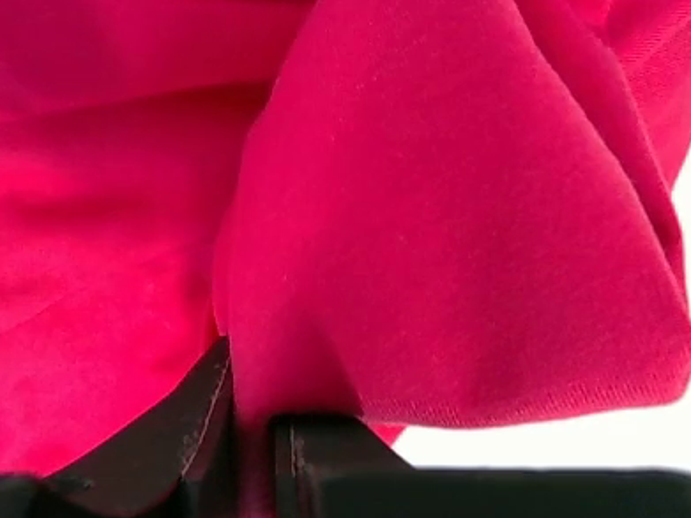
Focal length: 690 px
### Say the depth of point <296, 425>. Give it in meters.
0.099 meters

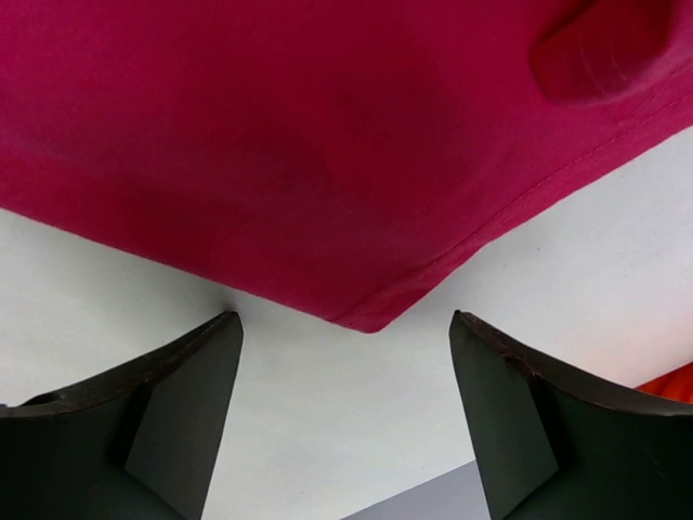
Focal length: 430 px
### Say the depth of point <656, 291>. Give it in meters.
0.210 meters

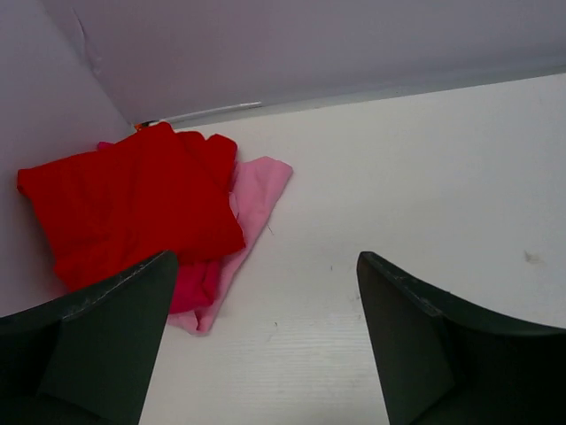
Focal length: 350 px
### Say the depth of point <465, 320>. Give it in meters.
0.074 meters

